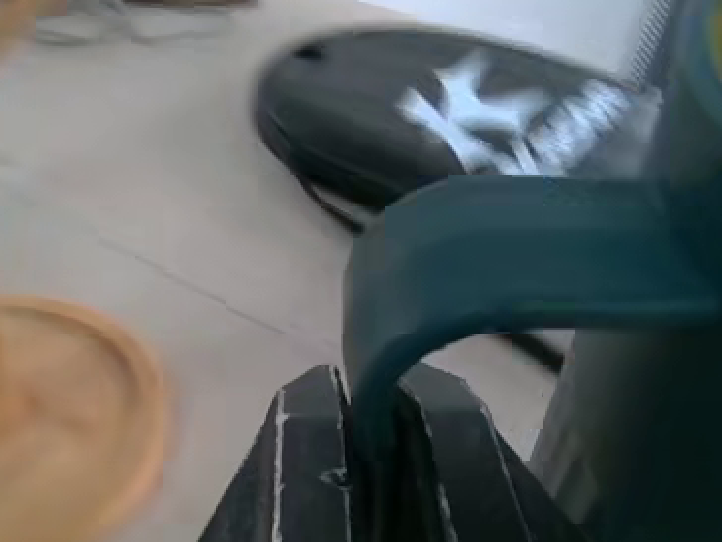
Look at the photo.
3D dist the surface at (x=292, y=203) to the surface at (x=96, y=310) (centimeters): 11.9
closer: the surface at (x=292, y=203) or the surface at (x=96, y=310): surface at (x=96, y=310)
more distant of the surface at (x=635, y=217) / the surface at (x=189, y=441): surface at (x=189, y=441)
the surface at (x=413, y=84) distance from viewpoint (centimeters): 46.5
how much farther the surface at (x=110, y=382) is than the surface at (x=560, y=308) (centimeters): 19.8
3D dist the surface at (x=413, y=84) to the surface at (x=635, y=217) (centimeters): 40.6
